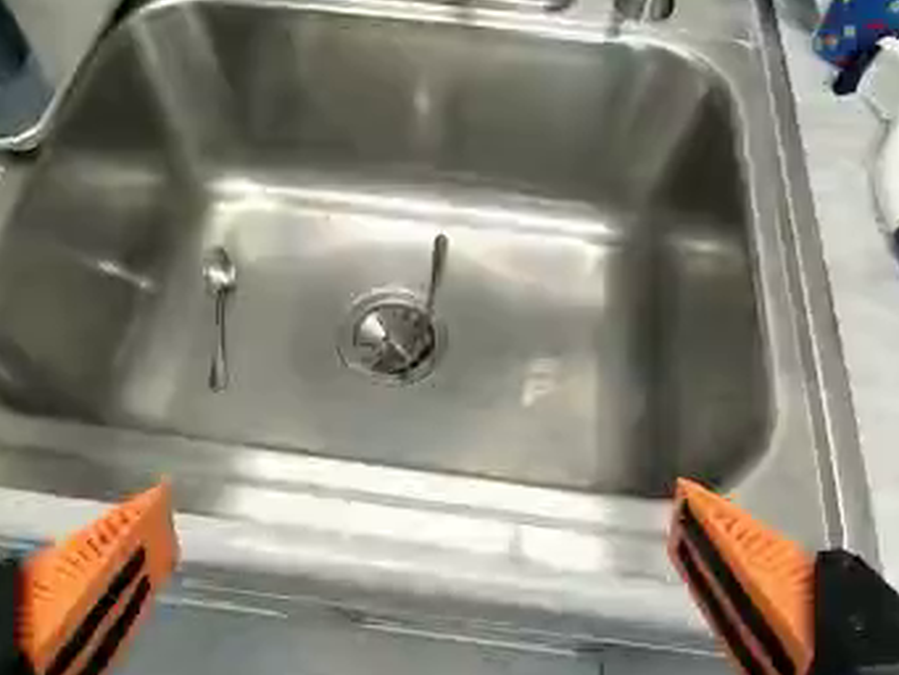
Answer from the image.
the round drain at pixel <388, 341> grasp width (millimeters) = 103
